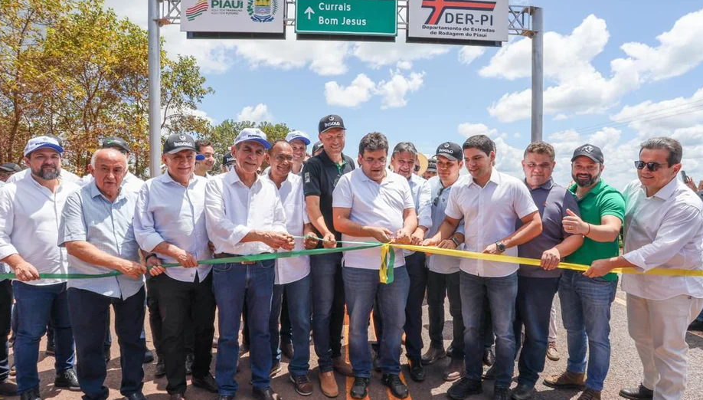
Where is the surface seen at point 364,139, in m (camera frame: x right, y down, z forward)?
(0.12, -0.56, 3.69)

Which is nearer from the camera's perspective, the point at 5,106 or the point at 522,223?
the point at 522,223

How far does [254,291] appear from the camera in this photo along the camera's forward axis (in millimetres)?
3405

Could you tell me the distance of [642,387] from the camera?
3515mm

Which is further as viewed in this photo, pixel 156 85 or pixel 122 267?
pixel 156 85

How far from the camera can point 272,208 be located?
140 inches

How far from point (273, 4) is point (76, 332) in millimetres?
9385

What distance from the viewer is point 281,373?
13.2ft

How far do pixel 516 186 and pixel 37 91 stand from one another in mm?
10832

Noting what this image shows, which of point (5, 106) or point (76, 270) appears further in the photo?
point (5, 106)

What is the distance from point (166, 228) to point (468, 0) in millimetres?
10185

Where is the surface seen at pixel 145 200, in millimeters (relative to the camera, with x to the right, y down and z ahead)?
(-1734, 5, 3323)

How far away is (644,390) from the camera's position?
11.5 feet

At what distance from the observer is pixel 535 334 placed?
3.49m

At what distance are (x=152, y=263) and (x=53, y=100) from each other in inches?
381

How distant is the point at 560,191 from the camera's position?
140 inches

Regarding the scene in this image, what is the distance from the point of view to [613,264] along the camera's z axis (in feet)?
10.2

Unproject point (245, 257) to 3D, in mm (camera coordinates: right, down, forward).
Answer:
(-892, 482, 3303)

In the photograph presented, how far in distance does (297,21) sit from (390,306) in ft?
29.7

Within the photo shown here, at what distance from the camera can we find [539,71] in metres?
10.8

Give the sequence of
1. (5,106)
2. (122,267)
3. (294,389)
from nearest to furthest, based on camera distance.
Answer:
(122,267)
(294,389)
(5,106)

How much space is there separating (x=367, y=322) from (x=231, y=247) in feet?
4.57

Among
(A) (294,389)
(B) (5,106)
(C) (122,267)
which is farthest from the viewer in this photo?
(B) (5,106)
